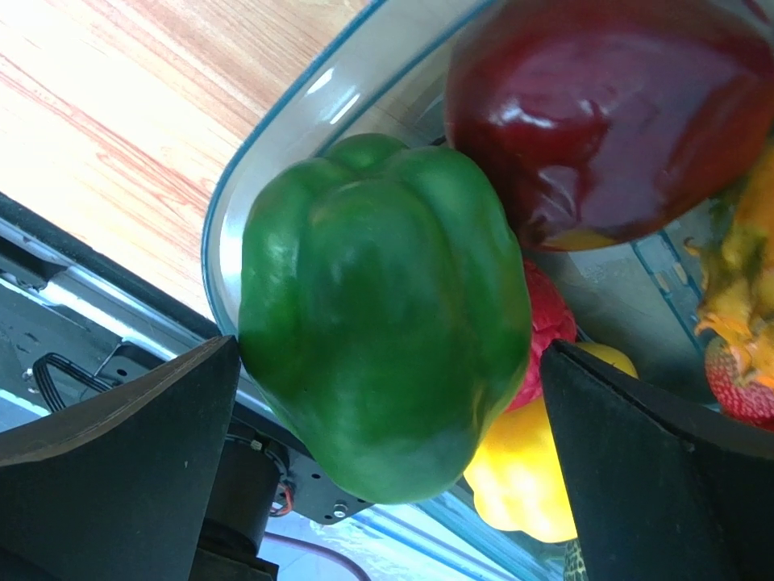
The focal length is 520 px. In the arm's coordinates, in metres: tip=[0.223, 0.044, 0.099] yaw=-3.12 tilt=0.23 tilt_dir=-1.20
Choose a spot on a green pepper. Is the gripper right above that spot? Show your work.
Green pepper: pixel (381, 315)
Spot straight below the gripper: (385, 348)
Error right in the image ≈ 0.002 m
Error up in the image ≈ 0.032 m
Image right, in the arm's axes = (cos(yaw), sin(yaw)) = (cos(-3.12), sin(-3.12)) = (-1.000, -0.022)
Image up, in the arm's axes = (-sin(yaw), cos(yaw)) = (0.022, -1.000)
Move = error right × image right + error up × image up = 0.002 × (-1.000, -0.022) + 0.032 × (0.022, -1.000) = (-0.001, -0.032) m
Target = tip + move = (0.223, 0.044) + (-0.001, -0.032) = (0.222, 0.012) m
Length of the move = √((-0.001)² + (-0.032)²) = 0.032 m
Lined up (within 0.02 m)? 0.032 ≥ 0.02, so no
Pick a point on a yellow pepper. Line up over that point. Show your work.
Yellow pepper: pixel (515, 478)
Spot straight below the gripper: (385, 348)
Error right in the image ≈ 0.047 m
Error up in the image ≈ -0.072 m
Image right, in the arm's axes = (cos(yaw), sin(yaw)) = (cos(-3.12), sin(-3.12)) = (-1.000, -0.022)
Image up, in the arm's axes = (-sin(yaw), cos(yaw)) = (0.022, -1.000)
Move = error right × image right + error up × image up = 0.047 × (-1.000, -0.022) + (-0.072) × (0.022, -1.000) = (-0.049, 0.071) m
Target = tip + move = (0.223, 0.044) + (-0.049, 0.071) = (0.174, 0.115) m
Length of the move = √((-0.049)² + 0.071²) = 0.086 m
Lined up before moving (within 0.02 m)? 0.086 ≥ 0.02, so no
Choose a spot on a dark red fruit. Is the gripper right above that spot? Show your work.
Dark red fruit: pixel (605, 109)
Spot straight below the gripper: (385, 348)
Error right in the image ≈ 0.050 m
Error up in the image ≈ 0.064 m
Image right, in the arm's axes = (cos(yaw), sin(yaw)) = (cos(-3.12), sin(-3.12)) = (-1.000, -0.022)
Image up, in the arm's axes = (-sin(yaw), cos(yaw)) = (0.022, -1.000)
Move = error right × image right + error up × image up = 0.050 × (-1.000, -0.022) + 0.064 × (0.022, -1.000) = (-0.049, -0.065) m
Target = tip + move = (0.223, 0.044) + (-0.049, -0.065) = (0.174, -0.021) m
Length of the move = √((-0.049)² + (-0.065)²) = 0.081 m
Lined up (within 0.02 m)? 0.081 ≥ 0.02, so no
